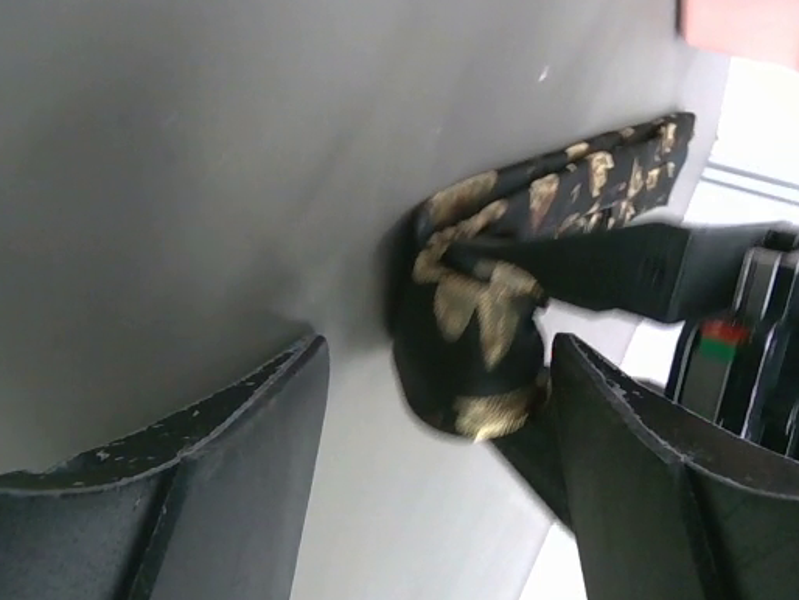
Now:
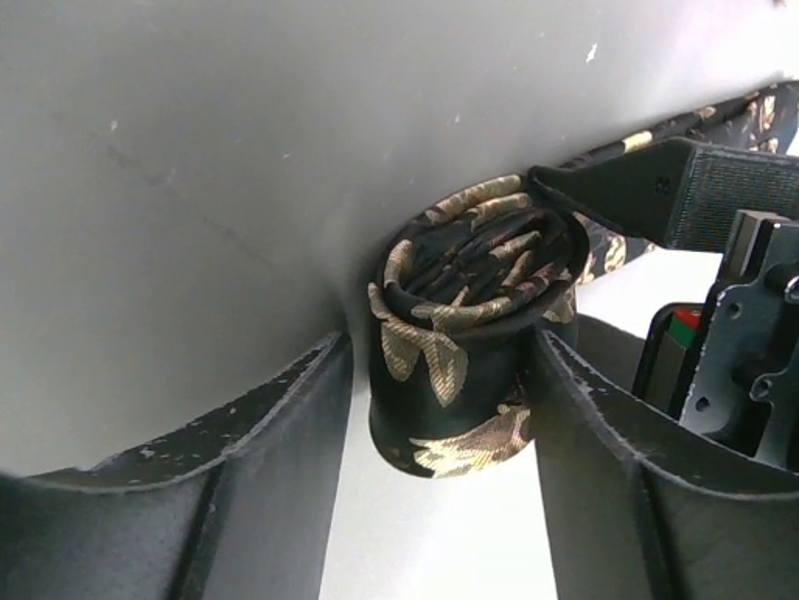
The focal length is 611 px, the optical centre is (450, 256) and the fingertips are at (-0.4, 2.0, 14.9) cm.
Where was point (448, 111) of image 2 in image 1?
[432, 120]
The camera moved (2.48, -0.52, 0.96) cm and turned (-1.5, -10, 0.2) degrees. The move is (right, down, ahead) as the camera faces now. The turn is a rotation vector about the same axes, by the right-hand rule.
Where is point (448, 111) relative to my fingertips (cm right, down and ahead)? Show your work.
Same point in image 1: (432, 120)
Lens distortion: small
Corrected for the turn = (432, 120) rotated by (1.5, 10, -0.2) degrees = (539, 101)
Disparity in x = 539 − 448 = 91 px
Pixels from centre = 539 − 450 = 89 px
Depth = (focal length × move right − pixels from centre × move ahead) ÷ disparity = (611 × 2.48 − 89 × 0.96) ÷ 91 = (1515.28 − 85.44) ÷ 91 = 1429.84 ÷ 91 = 15.7 cm
Right of the camera = (x − centre x) × depth ÷ focal length = (448 − 450) × 15.7 ÷ 611 = -0.1 cm
Down from the camera = (y − centre y) × depth ÷ focal length = (111 − 256) × 15.7 ÷ 611 = -3.7 cm
From the fingertips = (right, down, depth) − fingertips = (-0.1, -3.7, 15.7) − (-0.4, 2.0, 14.9) = (0.3, -5.7, 0.8) cm
Between the fingers? no
